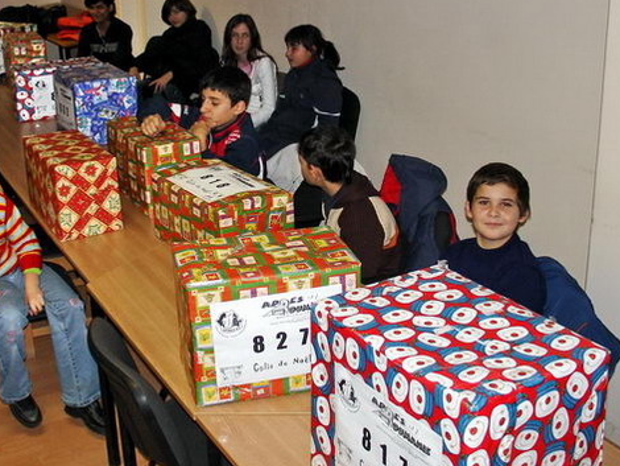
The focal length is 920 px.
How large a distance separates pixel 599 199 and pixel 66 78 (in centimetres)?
237

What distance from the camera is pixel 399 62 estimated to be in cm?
443

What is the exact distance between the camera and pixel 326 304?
1.75 metres

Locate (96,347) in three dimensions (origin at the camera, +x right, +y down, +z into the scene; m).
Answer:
(-0.54, 0.29, 2.34)

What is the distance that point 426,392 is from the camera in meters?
1.50

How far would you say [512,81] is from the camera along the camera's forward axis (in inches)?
146

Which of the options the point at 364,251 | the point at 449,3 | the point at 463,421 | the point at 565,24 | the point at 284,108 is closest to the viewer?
the point at 463,421

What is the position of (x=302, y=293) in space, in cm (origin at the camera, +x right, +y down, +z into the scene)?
(-2, 14, 209)

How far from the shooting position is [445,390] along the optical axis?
4.85 ft

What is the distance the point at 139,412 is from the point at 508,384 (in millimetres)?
1111

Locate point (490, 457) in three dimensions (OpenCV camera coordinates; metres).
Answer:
(0.29, 0.36, 1.49)

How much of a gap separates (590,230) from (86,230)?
5.94 ft

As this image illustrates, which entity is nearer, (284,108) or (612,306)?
(612,306)

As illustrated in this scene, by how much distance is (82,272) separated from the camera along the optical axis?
2.97 m

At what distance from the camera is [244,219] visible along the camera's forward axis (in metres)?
2.77

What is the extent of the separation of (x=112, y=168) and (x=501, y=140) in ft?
5.26

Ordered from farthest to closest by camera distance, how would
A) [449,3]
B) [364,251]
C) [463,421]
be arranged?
[449,3] → [364,251] → [463,421]

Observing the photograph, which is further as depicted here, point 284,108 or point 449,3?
point 284,108

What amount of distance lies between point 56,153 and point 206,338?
1460 millimetres

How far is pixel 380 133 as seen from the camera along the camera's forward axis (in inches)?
185

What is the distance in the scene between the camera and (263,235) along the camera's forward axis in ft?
7.55

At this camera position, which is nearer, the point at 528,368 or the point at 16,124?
the point at 528,368

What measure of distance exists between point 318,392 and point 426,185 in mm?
1270
